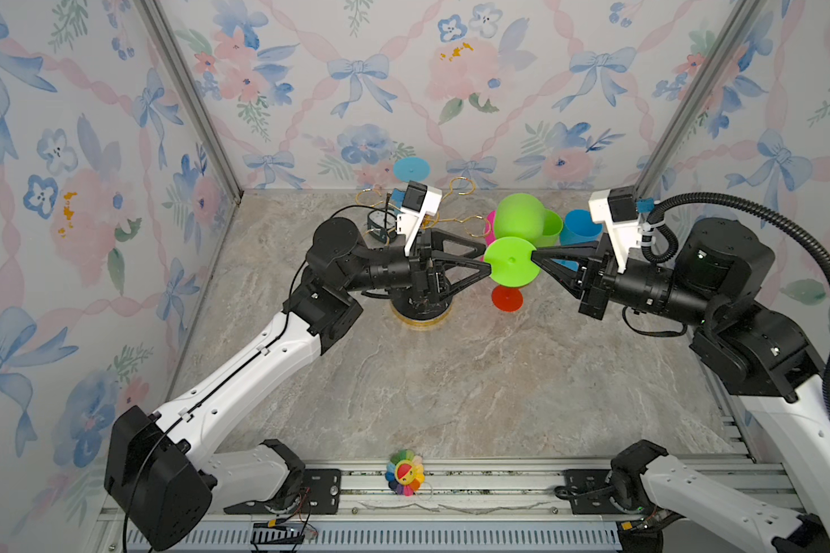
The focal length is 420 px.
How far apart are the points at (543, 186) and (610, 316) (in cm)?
43.7
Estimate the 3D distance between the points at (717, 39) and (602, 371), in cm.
76.3
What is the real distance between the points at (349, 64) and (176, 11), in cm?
36.4
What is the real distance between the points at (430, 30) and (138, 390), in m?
0.95
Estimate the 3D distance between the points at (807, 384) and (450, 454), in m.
0.57
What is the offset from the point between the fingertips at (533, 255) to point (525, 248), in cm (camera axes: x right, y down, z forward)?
-1.1, -0.9, -0.3
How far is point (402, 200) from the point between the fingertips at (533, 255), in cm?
18.6
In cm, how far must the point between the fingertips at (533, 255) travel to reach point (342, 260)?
24.7
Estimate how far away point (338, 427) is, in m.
0.83
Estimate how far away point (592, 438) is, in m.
0.82
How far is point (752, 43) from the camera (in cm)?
86.3
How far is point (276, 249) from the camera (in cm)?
110.1
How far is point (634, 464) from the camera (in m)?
0.66
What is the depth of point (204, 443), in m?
0.42
